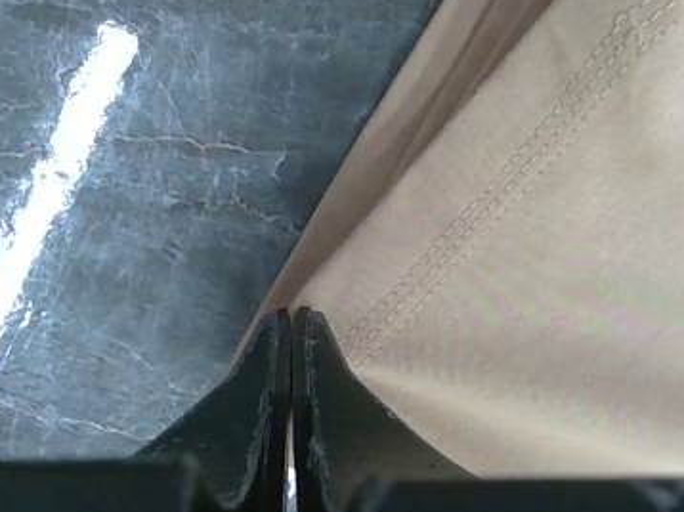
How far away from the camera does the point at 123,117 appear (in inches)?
6.11

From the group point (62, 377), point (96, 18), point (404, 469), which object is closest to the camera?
point (404, 469)

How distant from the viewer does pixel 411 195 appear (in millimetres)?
165

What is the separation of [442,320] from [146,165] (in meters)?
0.074

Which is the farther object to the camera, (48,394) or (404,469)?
(48,394)

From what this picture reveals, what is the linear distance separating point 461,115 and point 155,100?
0.215 feet

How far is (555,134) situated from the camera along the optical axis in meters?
0.164

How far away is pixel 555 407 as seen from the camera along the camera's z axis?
182mm

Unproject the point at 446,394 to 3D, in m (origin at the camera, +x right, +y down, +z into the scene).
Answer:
(0.024, 0.032, 0.177)

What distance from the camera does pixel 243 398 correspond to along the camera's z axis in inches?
3.83

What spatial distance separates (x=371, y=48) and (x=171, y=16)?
1.67 inches

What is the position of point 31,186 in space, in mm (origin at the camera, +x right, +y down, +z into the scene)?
(-67, -15, 156)

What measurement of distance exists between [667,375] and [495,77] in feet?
0.274

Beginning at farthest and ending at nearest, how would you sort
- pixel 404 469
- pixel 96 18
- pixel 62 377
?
pixel 62 377, pixel 96 18, pixel 404 469

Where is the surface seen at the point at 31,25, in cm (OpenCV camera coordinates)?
(-6.3, -4.7, 14.8)

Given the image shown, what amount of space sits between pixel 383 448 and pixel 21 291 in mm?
111

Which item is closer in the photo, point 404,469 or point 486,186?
point 404,469

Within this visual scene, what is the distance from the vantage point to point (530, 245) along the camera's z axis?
0.170 meters

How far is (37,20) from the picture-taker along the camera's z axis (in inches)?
5.80

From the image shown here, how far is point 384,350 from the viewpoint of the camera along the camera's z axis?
171mm

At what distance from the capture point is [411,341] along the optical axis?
0.562 feet

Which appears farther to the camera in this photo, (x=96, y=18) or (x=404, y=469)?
(x=96, y=18)

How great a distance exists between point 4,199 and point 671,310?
15.3cm
